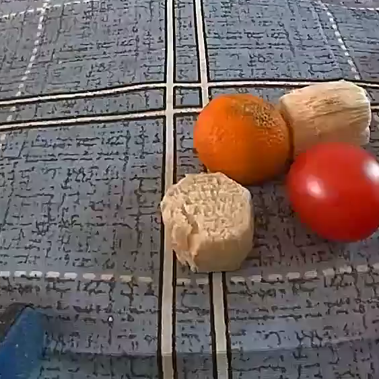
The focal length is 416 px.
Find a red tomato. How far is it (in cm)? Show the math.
Pixel: (339, 191)
Edges: (332, 241), (342, 143)
Span in pixels = √((342 - 332)² + (241 - 143)²) = 99 px
Real span ≈ 2.9 cm
Distance = focal length × real span / span in pixels = 416 × 2.9 / 99 = 12.2 cm
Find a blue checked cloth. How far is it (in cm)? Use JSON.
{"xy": [59, 110], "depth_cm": 16.3}
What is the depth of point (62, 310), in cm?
11.3
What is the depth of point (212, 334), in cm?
11.0
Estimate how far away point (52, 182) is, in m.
0.14
